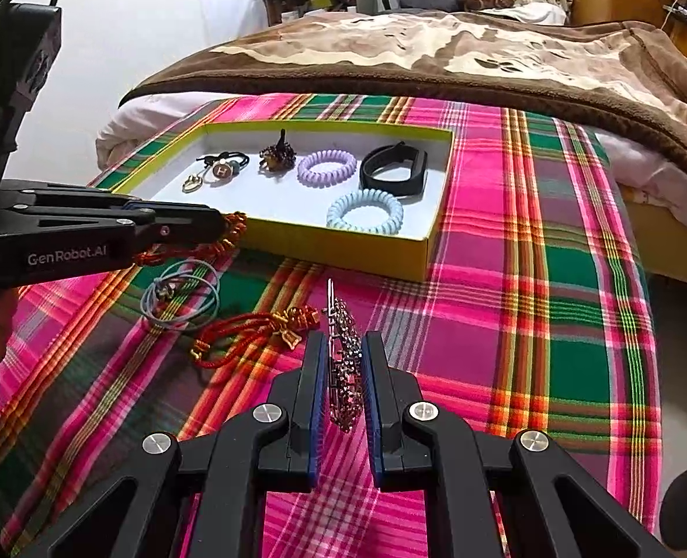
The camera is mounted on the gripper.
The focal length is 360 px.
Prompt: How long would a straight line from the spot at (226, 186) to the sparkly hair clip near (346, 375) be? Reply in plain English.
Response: The straight-line distance between the spot at (226, 186) and the sparkly hair clip near (346, 375) is 10.1 inches.

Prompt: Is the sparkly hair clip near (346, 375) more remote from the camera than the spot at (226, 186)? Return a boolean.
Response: False

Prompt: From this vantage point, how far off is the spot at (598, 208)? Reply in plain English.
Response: The spot at (598, 208) has a depth from the camera of 9.4 inches.

